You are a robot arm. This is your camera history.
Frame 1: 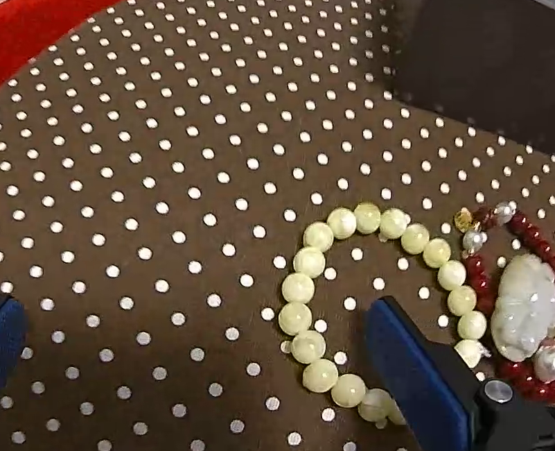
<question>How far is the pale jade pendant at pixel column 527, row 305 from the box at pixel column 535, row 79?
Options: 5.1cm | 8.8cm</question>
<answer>8.8cm</answer>
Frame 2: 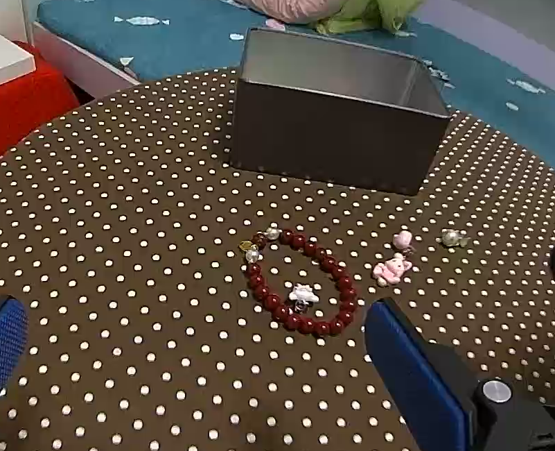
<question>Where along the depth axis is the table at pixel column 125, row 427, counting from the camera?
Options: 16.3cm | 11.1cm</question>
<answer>16.3cm</answer>
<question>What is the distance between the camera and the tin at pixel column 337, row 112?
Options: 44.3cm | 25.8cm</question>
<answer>25.8cm</answer>
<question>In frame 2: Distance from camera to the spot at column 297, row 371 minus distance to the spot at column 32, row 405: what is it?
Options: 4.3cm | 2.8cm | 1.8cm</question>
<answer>4.3cm</answer>
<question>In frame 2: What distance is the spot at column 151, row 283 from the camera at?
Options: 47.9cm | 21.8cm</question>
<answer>21.8cm</answer>
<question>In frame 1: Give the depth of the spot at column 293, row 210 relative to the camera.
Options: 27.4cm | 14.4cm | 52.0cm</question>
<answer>14.4cm</answer>
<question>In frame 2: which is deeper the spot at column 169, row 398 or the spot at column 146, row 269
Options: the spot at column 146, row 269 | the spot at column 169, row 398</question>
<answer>the spot at column 146, row 269</answer>
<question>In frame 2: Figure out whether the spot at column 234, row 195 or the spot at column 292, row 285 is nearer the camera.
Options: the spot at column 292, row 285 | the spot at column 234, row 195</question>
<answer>the spot at column 292, row 285</answer>
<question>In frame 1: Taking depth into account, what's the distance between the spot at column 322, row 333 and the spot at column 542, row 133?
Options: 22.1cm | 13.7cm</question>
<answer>13.7cm</answer>
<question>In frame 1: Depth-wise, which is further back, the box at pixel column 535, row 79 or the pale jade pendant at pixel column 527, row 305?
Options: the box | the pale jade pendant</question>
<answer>the box</answer>
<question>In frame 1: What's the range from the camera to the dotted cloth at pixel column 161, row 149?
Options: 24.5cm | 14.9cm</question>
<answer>14.9cm</answer>
